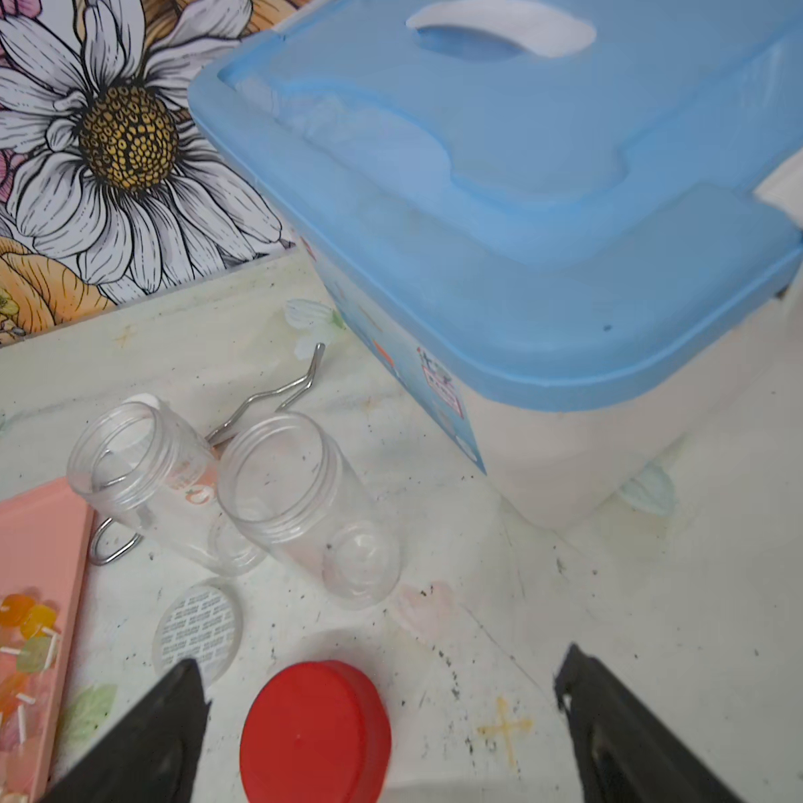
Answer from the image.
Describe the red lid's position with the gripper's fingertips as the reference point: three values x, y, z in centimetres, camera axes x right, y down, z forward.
(-3.4, 8.7, 11.8)
